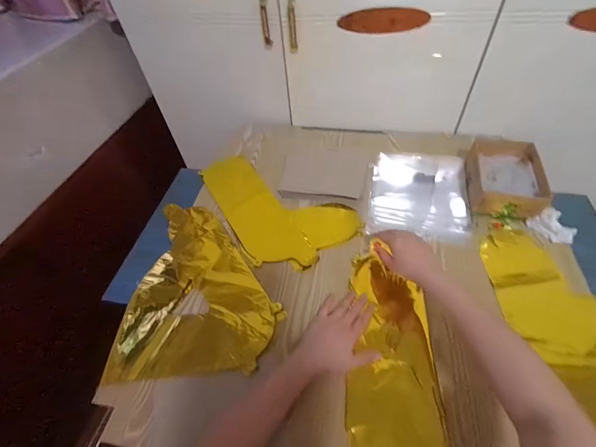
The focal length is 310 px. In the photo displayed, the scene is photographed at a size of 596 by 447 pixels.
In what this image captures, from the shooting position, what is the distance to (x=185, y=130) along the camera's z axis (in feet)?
3.598

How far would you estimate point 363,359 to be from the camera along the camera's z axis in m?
0.497

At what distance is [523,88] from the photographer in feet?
2.434

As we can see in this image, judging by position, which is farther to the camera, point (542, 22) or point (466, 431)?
point (542, 22)

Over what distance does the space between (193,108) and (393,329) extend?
3.150ft

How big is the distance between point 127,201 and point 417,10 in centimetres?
100.4

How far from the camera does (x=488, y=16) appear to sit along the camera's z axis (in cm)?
64.6

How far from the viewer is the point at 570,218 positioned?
0.669m

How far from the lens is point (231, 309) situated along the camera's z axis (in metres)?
0.561

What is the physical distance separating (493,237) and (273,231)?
0.457 metres

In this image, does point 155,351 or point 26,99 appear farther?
point 26,99

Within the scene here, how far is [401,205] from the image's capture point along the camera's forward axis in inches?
27.08

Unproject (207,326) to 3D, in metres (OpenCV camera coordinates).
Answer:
(-0.161, 0.183, 0.547)

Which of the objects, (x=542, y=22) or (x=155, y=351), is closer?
(x=155, y=351)

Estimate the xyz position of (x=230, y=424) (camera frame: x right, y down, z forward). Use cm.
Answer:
(-9.9, 29.4, 45.0)

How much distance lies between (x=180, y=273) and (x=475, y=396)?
21.33 inches

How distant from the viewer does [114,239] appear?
40.45 inches

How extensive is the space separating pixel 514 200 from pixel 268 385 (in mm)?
576

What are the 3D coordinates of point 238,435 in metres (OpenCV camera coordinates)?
(-0.085, 0.305, 0.441)

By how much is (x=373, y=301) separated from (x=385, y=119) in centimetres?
54.8

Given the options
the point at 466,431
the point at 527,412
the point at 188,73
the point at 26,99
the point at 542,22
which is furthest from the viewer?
the point at 188,73

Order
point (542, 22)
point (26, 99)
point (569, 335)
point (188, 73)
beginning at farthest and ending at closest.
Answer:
point (188, 73) > point (26, 99) > point (542, 22) > point (569, 335)

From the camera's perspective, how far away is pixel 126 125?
102.0 cm
